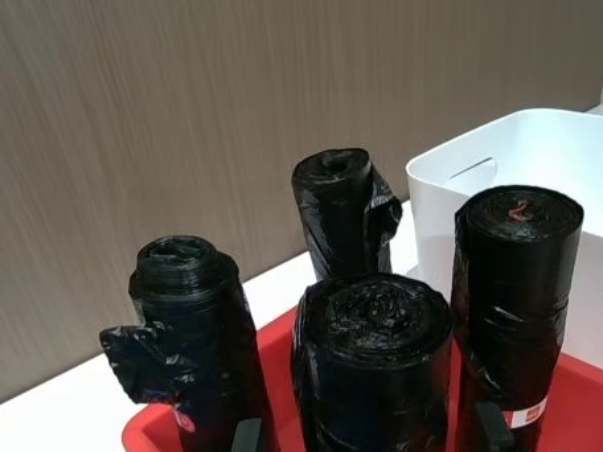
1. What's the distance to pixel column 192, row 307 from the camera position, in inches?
Close to 7.3 in.
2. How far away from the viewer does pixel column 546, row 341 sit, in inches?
Roughly 7.7 in.
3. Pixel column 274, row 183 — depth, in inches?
I'd estimate 18.3 in.
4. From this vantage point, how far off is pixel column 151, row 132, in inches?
Pixel column 151, row 132 sits about 15.2 in away.
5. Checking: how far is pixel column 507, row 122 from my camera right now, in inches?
That's 17.4 in.
